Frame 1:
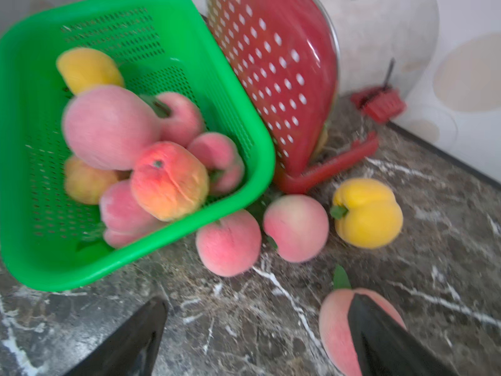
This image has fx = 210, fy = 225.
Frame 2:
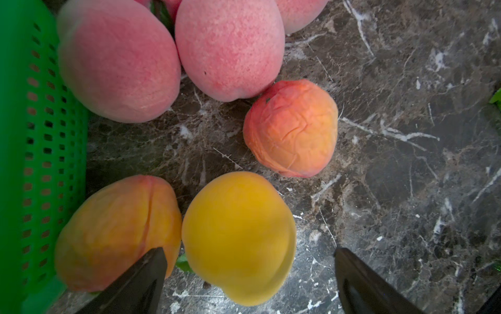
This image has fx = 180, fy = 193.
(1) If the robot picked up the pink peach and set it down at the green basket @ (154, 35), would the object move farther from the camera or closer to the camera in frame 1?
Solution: Farther.
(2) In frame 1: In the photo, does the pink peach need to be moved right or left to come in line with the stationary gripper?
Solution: Right.
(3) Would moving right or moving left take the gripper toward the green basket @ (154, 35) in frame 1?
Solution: Left.
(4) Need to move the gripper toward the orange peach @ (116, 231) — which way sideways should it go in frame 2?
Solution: Left.
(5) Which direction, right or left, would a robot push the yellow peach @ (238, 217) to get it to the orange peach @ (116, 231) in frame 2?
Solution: Left.
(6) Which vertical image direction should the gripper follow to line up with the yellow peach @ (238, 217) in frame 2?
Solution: Up.
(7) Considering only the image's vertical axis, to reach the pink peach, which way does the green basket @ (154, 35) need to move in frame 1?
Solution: Down.
